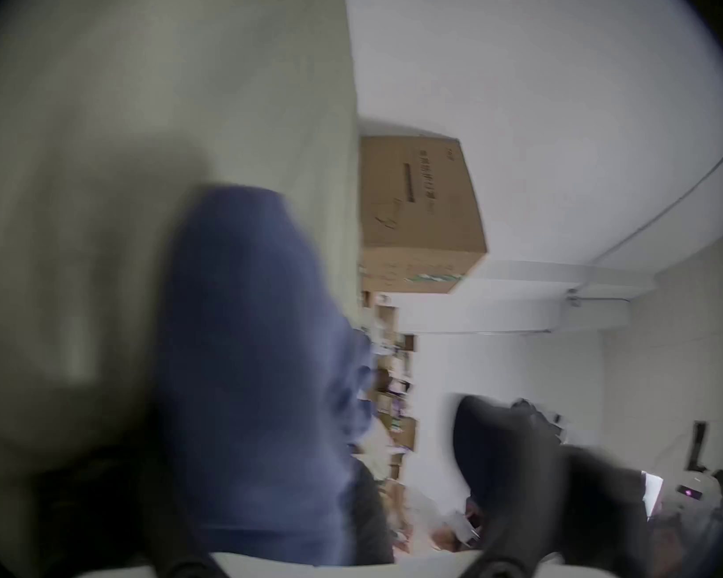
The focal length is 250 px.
farthest of the surface at <411, 157> and the surface at <536, 368>: The surface at <536, 368>
the surface at <462, 326> distance to camera: 311 cm
the surface at <511, 183> camera distance: 125 cm
the surface at <463, 275> camera distance: 104 cm
line length the surface at <411, 157> to the surface at <459, 378>: 309 cm
